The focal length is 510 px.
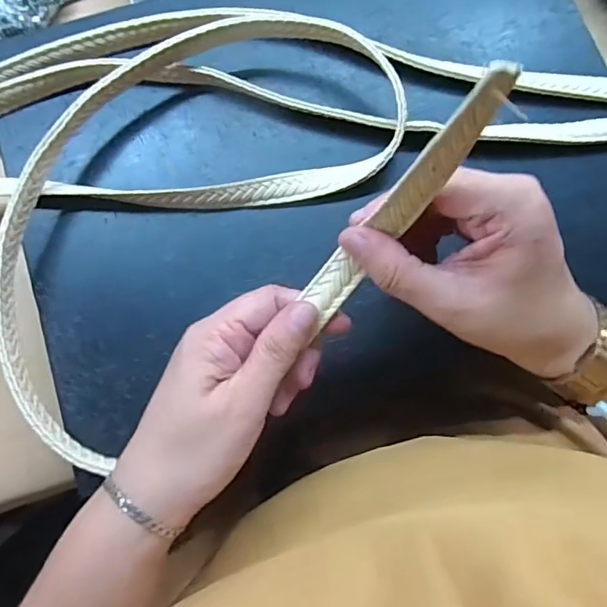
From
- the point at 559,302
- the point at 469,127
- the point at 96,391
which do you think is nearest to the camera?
the point at 469,127

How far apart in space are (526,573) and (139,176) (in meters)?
0.289

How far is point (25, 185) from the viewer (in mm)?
292

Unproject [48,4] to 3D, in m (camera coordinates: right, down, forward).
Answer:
(-0.181, -0.214, 0.339)

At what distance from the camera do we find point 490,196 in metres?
0.211

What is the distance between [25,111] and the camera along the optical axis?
32.7 centimetres

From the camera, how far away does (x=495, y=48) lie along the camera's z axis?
332 millimetres

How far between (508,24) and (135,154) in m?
0.274

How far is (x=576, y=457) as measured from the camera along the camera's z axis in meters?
0.246

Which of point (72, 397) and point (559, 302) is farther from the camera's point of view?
point (72, 397)

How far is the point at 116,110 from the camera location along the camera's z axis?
0.328 metres

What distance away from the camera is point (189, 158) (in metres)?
0.326

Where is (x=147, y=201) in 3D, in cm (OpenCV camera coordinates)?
(-9.7, -6.6, 31.2)

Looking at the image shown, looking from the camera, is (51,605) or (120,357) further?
(120,357)

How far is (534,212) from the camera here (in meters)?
0.209

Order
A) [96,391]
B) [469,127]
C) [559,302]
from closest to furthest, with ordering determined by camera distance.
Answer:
[469,127] → [559,302] → [96,391]

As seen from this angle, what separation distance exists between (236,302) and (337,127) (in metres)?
0.148

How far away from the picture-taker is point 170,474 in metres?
0.232

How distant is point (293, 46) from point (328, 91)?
38 millimetres

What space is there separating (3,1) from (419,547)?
41.1cm

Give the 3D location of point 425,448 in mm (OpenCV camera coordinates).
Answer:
(67, 77, 290)

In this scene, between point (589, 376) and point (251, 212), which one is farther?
point (251, 212)

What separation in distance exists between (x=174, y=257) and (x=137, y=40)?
15.0cm
